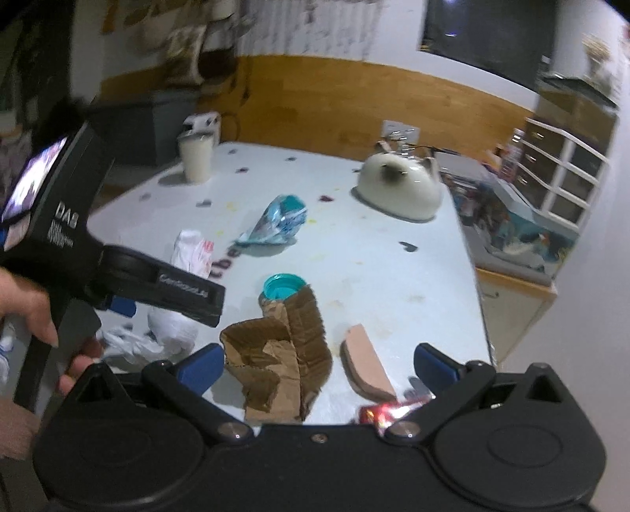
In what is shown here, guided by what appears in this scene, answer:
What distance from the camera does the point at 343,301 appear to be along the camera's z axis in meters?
0.34

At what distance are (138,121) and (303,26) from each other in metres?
0.93

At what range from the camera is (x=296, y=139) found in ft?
4.49

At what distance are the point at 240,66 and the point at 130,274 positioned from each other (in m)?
1.53

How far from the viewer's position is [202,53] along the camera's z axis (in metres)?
1.13

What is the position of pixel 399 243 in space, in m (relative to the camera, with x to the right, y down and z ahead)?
(0.127, -0.047, 0.462)

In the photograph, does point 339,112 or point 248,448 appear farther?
point 339,112

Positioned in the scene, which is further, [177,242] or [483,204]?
[483,204]

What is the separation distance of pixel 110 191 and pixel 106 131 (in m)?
0.44

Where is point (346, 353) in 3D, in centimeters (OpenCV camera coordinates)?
(2.4, 7.7, 27.3)

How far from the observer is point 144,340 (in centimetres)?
23.5

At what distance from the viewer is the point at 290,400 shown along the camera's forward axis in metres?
0.22

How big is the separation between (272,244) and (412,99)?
1.14 metres

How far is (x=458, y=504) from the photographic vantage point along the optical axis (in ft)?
0.11

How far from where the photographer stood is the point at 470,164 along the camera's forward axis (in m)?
1.03

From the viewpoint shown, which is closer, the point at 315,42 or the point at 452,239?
the point at 452,239

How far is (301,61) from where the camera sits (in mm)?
1138

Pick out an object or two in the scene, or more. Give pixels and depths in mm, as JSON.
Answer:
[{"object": "pink wedge", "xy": [366, 362], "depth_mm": 259}, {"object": "shiny red wrapper", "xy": [380, 416], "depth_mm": 205}, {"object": "cardboard", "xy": [284, 355], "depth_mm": 247}, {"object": "blue wrapper", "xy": [280, 221], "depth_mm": 384}, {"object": "cap", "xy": [284, 286], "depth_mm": 341}, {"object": "bag", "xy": [189, 252], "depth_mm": 277}]
